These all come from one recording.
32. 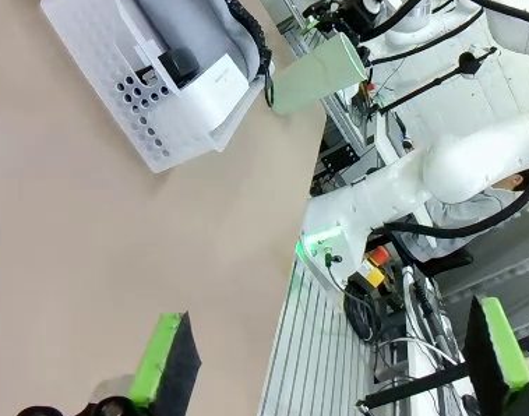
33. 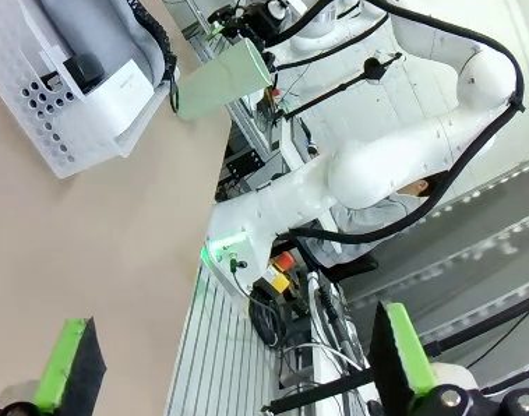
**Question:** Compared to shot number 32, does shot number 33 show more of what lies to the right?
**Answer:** yes

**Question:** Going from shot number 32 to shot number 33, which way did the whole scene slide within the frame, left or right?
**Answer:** left

